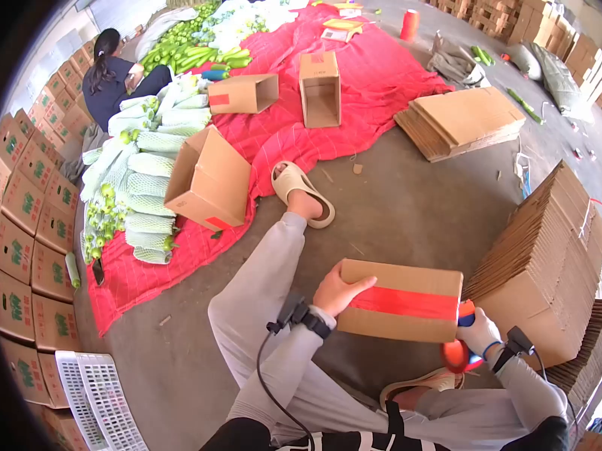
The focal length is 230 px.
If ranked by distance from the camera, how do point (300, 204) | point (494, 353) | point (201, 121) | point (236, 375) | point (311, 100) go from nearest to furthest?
point (494, 353) < point (236, 375) < point (300, 204) < point (201, 121) < point (311, 100)

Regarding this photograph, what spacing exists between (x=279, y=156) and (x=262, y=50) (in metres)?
1.187

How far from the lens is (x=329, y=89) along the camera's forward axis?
3.221ft

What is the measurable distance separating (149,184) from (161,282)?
364mm

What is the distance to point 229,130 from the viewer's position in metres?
1.013

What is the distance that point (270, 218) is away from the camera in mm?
819

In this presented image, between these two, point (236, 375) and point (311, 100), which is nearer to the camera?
point (236, 375)

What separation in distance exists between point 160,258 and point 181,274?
10.9 centimetres

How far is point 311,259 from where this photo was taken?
721 mm

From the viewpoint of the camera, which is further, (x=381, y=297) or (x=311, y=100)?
(x=311, y=100)

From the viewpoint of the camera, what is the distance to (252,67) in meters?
1.251

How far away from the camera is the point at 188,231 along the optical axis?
82.7 cm

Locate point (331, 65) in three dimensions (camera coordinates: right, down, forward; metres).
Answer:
(0.093, -0.609, 0.721)

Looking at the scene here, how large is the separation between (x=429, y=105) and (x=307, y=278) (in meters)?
0.783

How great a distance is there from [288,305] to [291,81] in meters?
1.182

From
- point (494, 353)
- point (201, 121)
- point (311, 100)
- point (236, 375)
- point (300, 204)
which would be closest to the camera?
point (494, 353)

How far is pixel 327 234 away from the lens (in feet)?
2.470

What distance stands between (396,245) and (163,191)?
82.9 cm

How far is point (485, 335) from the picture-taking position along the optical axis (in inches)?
11.87

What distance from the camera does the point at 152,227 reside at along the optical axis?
0.722 metres

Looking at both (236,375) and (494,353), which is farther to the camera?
(236,375)

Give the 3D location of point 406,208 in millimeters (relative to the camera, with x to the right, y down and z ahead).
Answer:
(365, -61, 741)

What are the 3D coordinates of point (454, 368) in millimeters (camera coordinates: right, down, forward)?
(334, 330, 361)
